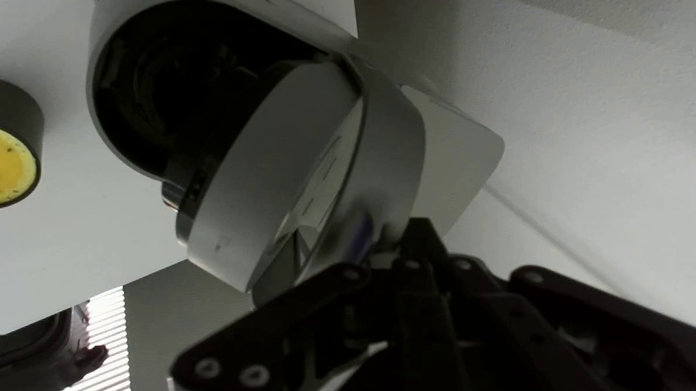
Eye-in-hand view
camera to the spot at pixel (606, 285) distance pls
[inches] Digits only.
23.1
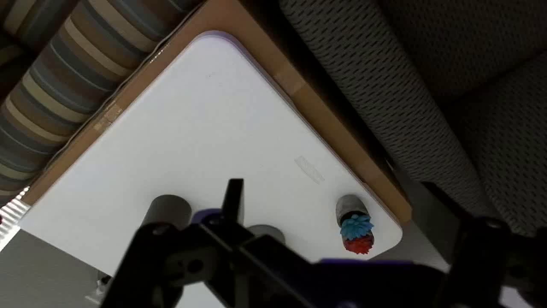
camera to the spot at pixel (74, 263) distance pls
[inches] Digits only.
42.7
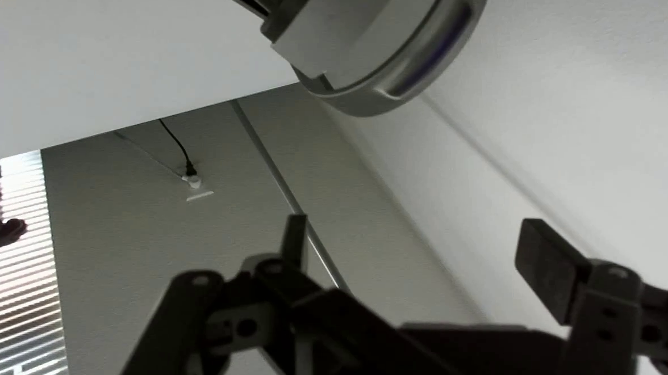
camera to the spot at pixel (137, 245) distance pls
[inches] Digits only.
36.5
